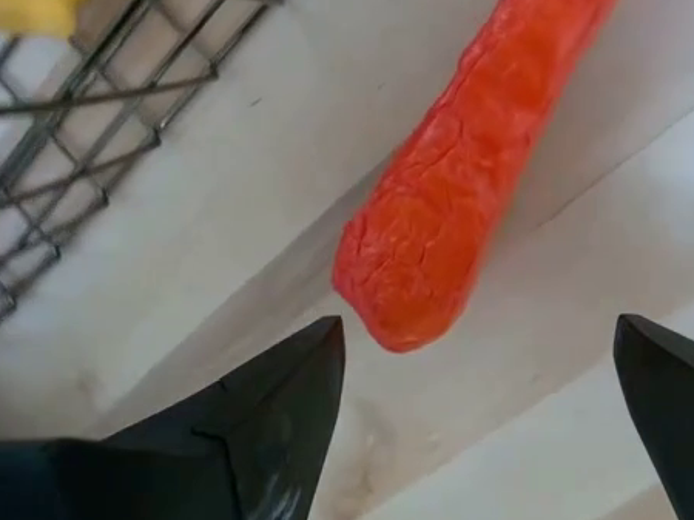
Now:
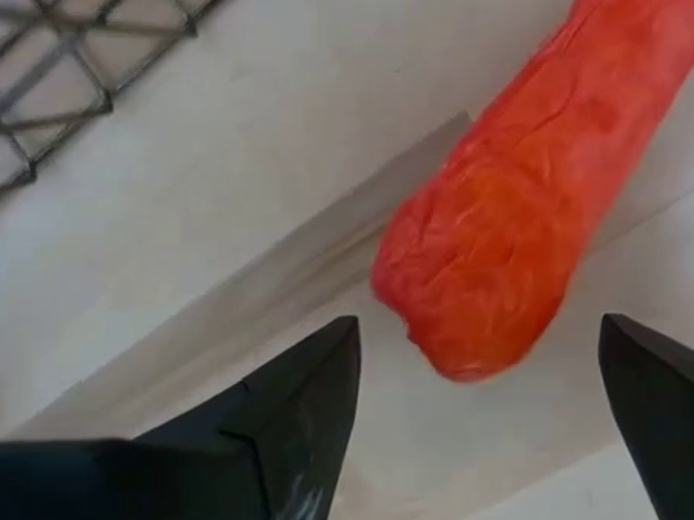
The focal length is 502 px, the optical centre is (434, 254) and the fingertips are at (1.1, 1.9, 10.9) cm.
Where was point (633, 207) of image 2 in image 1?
[581, 174]
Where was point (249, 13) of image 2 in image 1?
[258, 53]
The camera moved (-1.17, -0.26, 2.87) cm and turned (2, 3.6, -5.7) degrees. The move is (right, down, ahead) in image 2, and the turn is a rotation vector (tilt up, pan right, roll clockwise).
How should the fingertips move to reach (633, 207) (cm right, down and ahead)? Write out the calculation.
In image 1: (581, 174)
Lens distortion: small
Without the rotation = (581, 174) rotated by (-2, -3.6, 5.7) degrees = (553, 206)
Parallax in x = 553 - 633 = -80 px
Pixels from centre = 553 - 434 = 119 px
Depth = (focal length * move right - pixels from centre * move ahead) / parallax = (502 * (-1.17) - 119 * 2.87) / (-80) = (-587.34 - 341.53) / (-80) = -928.87 / (-80) = 11.6 cm
Right of the camera = (x - centre x) * depth / focal length = (633 - 434) * 11.6 / 502 = 4.6 cm
Down from the camera = (y - centre y) * depth / focal length = (207 - 254) * 11.6 / 502 = -1.1 cm
From the fingertips = (right, down, depth) - fingertips = (4.6, -1.1, 11.6) - (1.1, 1.9, 10.9) = (3.5, -3.0, 0.7) cm
Between the fingers? no
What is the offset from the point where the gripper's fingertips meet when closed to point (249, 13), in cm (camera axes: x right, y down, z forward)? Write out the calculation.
In image 1: (258, 53)
Lens distortion: small
Without the rotation = (258, 53) rotated by (-2, -3.6, 5.7) degrees = (245, 51)
Parallax in y = 51 - 13 = 38 px
Pixels from centre = 51 - 254 = -203 px
Depth = (focal length * move down - pixels from centre * move ahead) / parallax = (502 * (-0.26) - (-203) * 2.87) / 38 = (-130.52 - (-582.61)) / 38 = 452.09 / 38 = 11.9 cm
Right of the camera = (x - centre x) * depth / focal length = (249 - 434) * 11.9 / 502 = -4.4 cm
Down from the camera = (y - centre y) * depth / focal length = (13 - 254) * 11.9 / 502 = -5.7 cm
From the fingertips = (right, down, depth) - fingertips = (-4.4, -5.7, 11.9) - (1.1, 1.9, 10.9) = (-5.5, -7.6, 1.0) cm
Between the fingers? no
